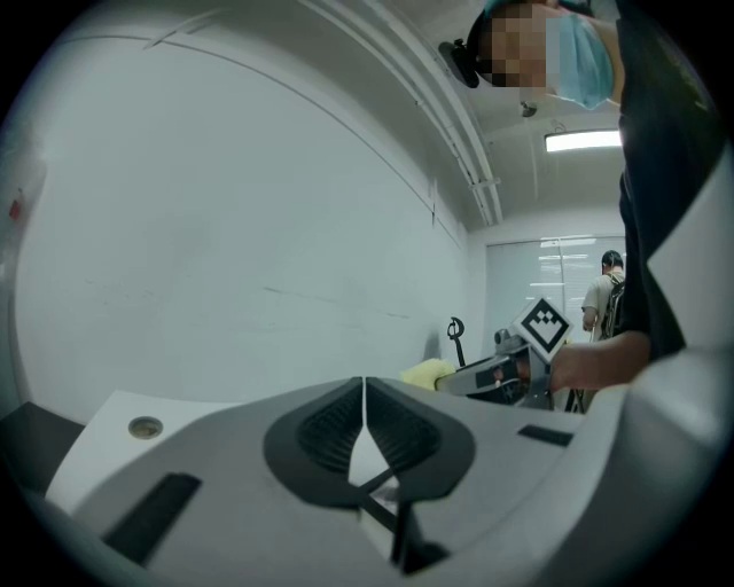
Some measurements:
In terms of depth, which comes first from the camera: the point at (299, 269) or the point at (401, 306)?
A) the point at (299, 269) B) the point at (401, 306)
A)
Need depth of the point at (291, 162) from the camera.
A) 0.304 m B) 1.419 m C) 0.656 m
C)
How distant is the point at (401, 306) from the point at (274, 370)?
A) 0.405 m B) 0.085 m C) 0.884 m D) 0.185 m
C)
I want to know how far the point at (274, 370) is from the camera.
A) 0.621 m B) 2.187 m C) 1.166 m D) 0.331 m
A)
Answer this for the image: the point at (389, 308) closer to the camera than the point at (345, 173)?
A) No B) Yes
A)
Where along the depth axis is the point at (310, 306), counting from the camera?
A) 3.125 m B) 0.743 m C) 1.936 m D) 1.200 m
B)
